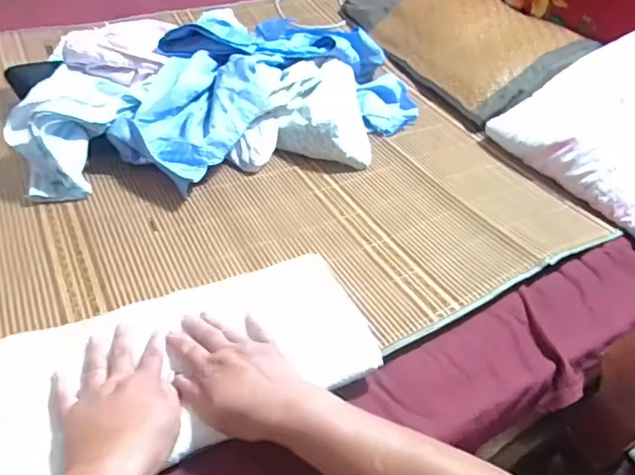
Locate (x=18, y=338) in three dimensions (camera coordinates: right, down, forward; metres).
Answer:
(-0.292, 0.099, 0.497)

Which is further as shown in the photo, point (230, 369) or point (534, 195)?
point (534, 195)

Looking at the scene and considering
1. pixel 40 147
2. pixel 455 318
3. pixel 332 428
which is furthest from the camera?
pixel 40 147

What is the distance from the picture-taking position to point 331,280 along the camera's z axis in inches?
22.83

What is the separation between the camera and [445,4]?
1104mm

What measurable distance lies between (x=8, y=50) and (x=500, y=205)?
97.1 cm

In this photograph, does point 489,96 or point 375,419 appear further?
point 489,96

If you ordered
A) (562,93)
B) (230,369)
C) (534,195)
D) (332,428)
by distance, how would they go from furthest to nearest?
(562,93) → (534,195) → (230,369) → (332,428)

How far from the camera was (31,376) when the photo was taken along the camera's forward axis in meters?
0.467

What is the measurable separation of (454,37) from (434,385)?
79.5 cm

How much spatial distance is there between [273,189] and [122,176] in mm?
218

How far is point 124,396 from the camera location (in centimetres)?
42.9

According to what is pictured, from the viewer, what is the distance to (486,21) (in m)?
1.046

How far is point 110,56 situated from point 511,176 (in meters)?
0.696

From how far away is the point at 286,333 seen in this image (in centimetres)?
52.7

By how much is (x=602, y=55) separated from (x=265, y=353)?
78.9 cm

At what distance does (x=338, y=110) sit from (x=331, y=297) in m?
0.404

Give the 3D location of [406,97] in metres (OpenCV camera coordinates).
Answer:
(0.174, -0.272, 0.959)

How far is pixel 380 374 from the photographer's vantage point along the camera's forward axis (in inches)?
20.77

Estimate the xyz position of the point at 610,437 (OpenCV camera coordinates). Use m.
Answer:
(0.297, 0.203, 0.483)

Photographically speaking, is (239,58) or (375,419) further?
(239,58)

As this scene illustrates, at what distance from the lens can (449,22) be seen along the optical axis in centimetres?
106.5

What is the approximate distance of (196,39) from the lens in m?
0.846
